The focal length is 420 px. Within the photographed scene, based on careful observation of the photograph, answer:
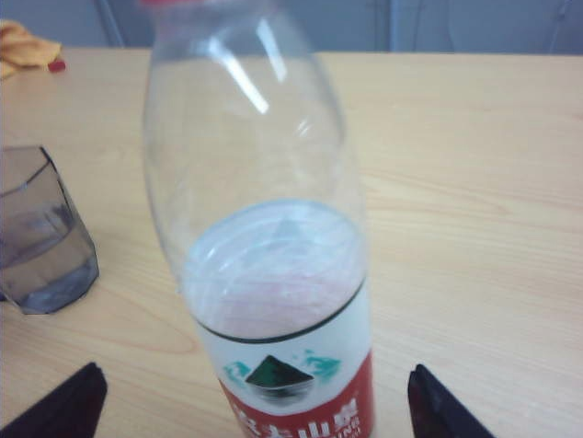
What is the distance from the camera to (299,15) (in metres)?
1.86

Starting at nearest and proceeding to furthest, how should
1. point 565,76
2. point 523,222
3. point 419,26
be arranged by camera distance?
point 523,222
point 565,76
point 419,26

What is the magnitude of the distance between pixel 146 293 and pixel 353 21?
5.796 ft

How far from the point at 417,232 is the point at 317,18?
69.23 inches

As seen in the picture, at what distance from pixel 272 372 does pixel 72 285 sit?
9.66 inches

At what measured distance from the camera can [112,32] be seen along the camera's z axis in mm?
2127

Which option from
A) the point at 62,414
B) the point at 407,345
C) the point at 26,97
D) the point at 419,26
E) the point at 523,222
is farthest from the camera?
the point at 419,26

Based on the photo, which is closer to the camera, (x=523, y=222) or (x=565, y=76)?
(x=523, y=222)

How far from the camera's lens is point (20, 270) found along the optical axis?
28.2cm

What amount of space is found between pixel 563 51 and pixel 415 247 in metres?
1.62

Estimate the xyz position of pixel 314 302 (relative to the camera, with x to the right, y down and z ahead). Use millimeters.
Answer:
(6, 23, 116)

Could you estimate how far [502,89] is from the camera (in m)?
0.51

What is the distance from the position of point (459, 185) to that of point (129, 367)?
11.80 inches

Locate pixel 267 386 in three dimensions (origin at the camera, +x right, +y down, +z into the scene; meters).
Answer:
(-0.008, 0.052, 0.130)

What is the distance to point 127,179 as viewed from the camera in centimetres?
46.2

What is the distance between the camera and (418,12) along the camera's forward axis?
5.462 feet

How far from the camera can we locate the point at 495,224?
32.6 cm

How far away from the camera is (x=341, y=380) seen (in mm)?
139

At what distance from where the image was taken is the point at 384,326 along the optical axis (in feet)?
0.88

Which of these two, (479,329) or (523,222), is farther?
(523,222)

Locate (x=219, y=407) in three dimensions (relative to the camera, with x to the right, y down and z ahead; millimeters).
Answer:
(-41, 107, 240)

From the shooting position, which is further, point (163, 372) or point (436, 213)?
point (436, 213)

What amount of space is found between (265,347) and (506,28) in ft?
5.93
